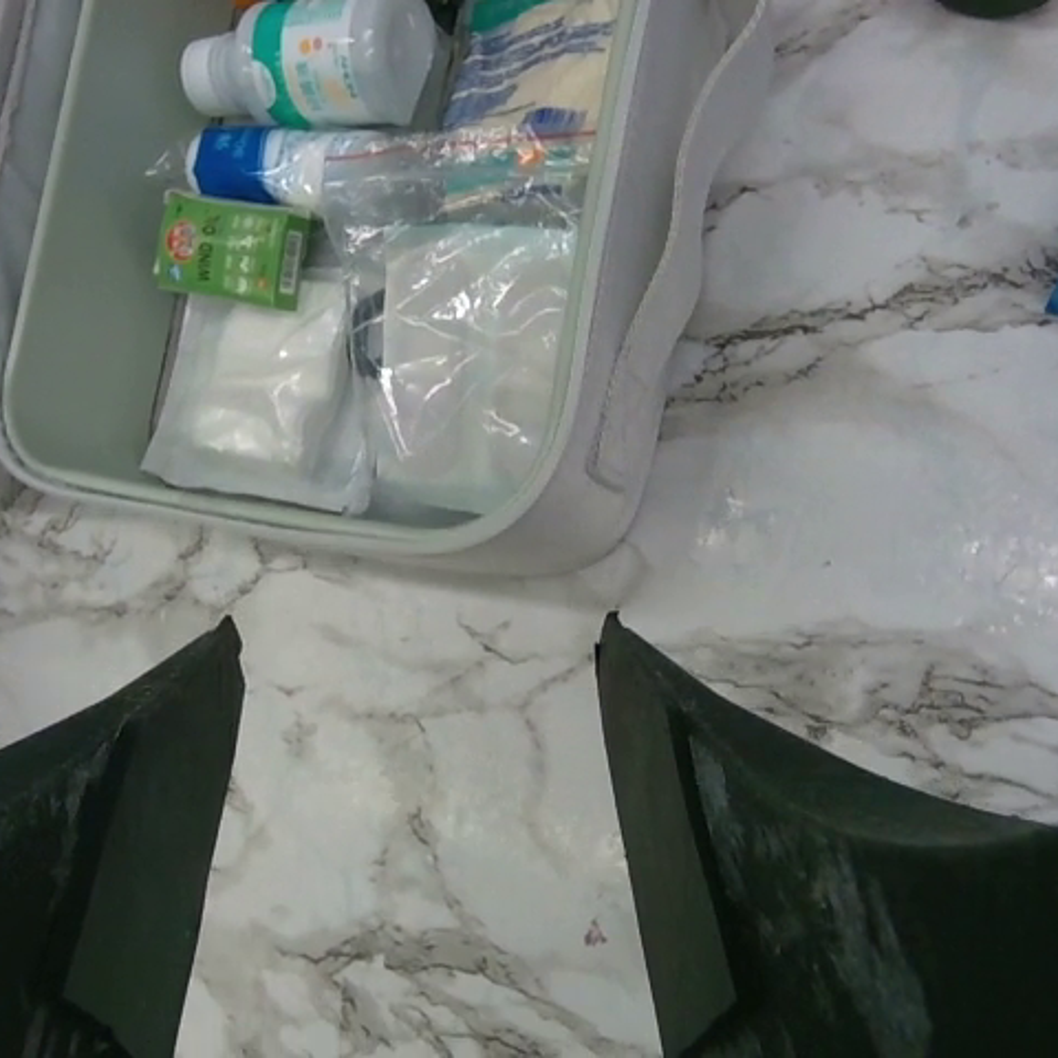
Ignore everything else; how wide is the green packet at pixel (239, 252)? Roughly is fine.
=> 3 centimetres
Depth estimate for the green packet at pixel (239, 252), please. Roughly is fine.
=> 32 centimetres
